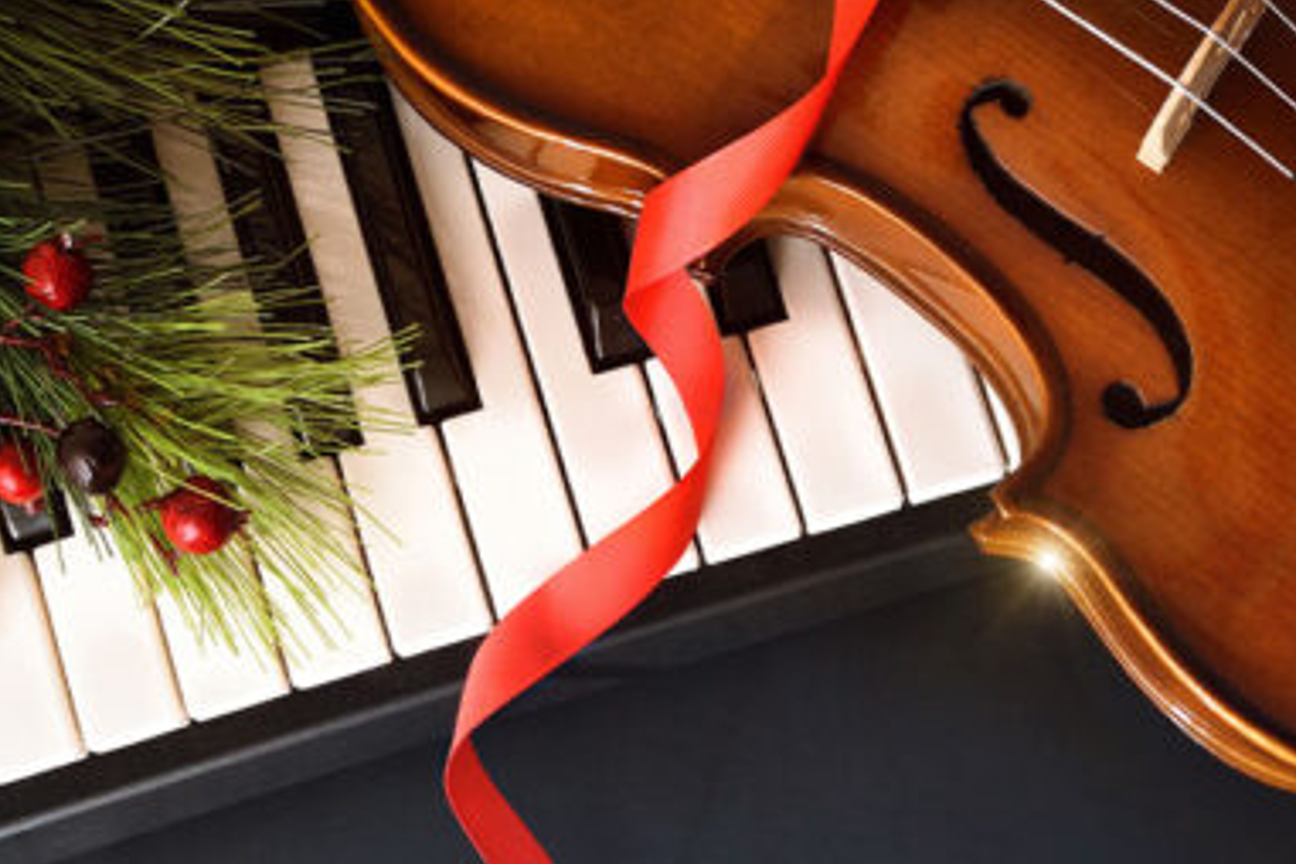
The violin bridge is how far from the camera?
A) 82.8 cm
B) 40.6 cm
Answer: B)
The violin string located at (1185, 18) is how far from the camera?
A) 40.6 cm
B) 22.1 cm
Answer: A)
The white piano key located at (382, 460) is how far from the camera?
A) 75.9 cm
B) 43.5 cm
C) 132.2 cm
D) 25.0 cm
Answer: B)
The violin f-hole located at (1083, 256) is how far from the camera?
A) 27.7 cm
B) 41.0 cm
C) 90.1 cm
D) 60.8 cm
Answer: B)
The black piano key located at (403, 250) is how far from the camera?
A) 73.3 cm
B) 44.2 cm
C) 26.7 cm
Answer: B)
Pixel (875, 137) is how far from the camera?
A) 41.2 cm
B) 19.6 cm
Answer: A)
